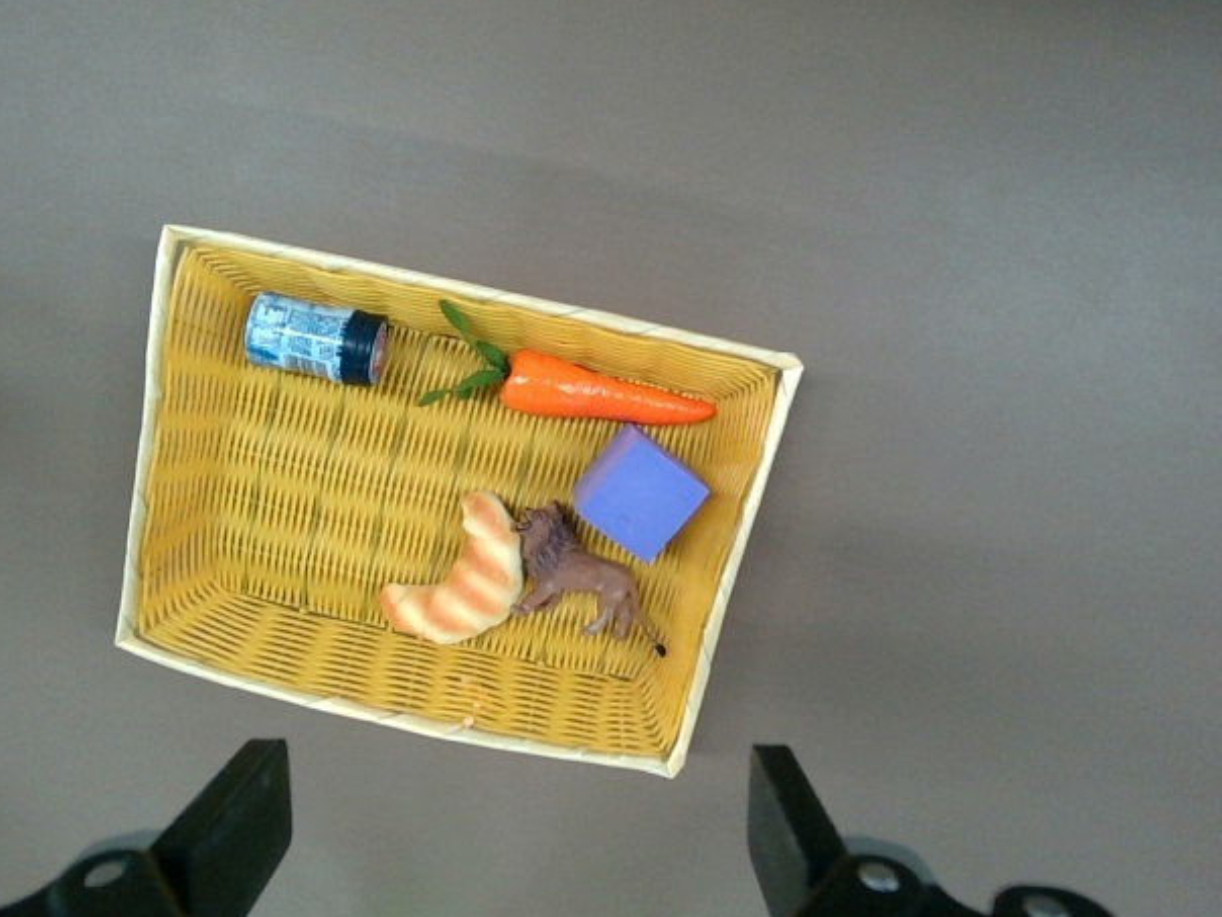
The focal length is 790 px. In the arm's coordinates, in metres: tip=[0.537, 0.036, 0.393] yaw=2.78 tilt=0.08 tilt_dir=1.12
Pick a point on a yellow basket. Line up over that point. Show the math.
Yellow basket: at (140, 494)
Going straight down, the gripper lands at: (562, 454)
Gap right in the image ≈ -0.270 m
Gap up in the image ≈ -0.012 m
Image right, in the arm's axes = (cos(yaw), sin(yaw)) = (cos(2.78), sin(2.78)) = (-0.935, 0.354)
Image up, in the arm's axes = (-sin(yaw), cos(yaw)) = (-0.354, -0.935)
Move = gap right × image right + gap up × image up = -0.270 × (-0.935, 0.354) + (-0.012) × (-0.354, -0.935) = (0.257, -0.084) m
Target = tip + move = (0.537, 0.036) + (0.257, -0.084) = (0.794, -0.048) m
Distance to move = √(0.257² + (-0.084)²) = 0.270 m
Already lined up (within 0.02 m)? 0.270 ≥ 0.02, so no
